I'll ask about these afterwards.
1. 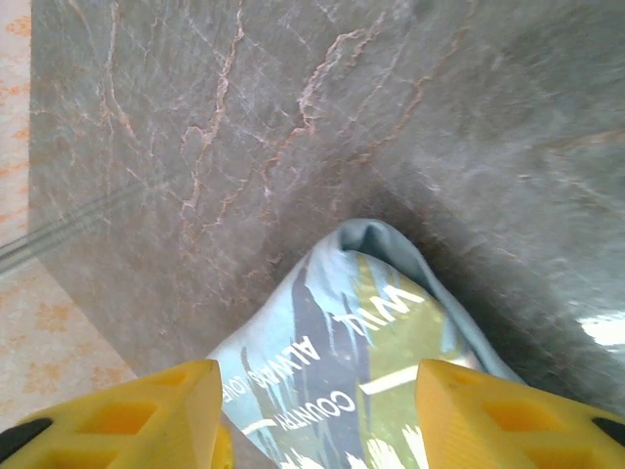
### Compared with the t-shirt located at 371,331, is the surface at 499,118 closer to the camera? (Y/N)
Y

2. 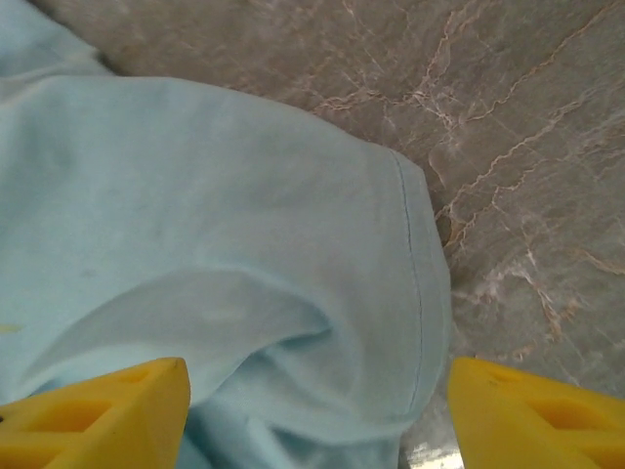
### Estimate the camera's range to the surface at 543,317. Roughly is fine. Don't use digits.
fourteen centimetres

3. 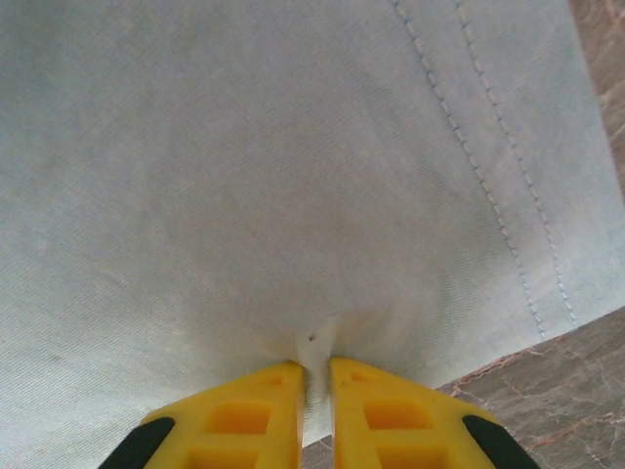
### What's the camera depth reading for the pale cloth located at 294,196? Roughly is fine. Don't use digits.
seven centimetres

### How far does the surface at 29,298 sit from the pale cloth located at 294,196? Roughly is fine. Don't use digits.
five centimetres

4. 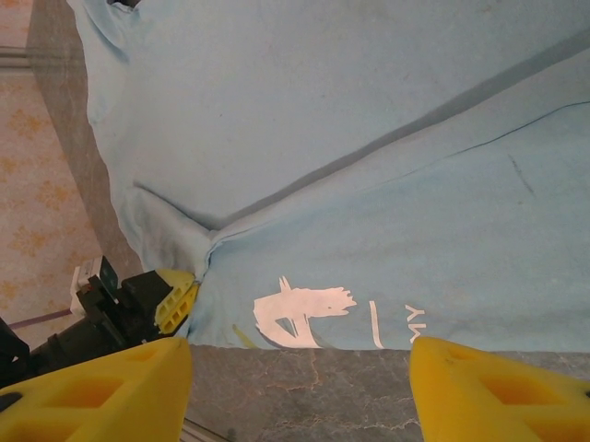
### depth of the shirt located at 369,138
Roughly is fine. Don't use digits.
twenty-one centimetres

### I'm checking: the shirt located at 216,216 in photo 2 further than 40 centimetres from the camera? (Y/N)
N

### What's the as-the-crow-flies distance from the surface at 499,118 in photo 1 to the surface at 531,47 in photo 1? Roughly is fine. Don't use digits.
two centimetres

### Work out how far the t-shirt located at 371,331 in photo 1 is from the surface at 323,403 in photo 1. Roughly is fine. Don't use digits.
seven centimetres

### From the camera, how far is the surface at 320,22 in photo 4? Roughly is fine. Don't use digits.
twenty-one centimetres

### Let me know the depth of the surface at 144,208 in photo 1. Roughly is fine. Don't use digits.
twenty-seven centimetres

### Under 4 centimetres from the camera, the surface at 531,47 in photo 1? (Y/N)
N

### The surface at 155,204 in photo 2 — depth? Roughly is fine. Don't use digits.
fifteen centimetres

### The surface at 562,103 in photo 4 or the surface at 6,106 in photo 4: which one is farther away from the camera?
the surface at 6,106 in photo 4

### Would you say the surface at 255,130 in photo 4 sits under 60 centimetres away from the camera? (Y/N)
Y

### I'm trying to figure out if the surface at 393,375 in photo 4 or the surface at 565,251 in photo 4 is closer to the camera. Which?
the surface at 565,251 in photo 4

